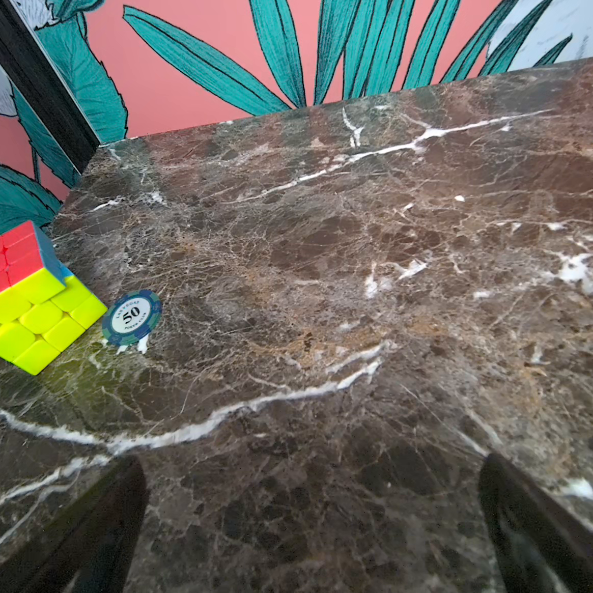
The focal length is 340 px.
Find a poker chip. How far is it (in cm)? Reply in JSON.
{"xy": [133, 316], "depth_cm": 22.8}
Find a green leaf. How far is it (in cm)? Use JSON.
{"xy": [191, 55], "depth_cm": 36.3}
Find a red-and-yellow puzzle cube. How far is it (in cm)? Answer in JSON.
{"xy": [14, 301], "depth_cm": 18.9}
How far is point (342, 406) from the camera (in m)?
0.172
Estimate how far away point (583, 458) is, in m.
0.143
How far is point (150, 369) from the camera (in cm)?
20.4
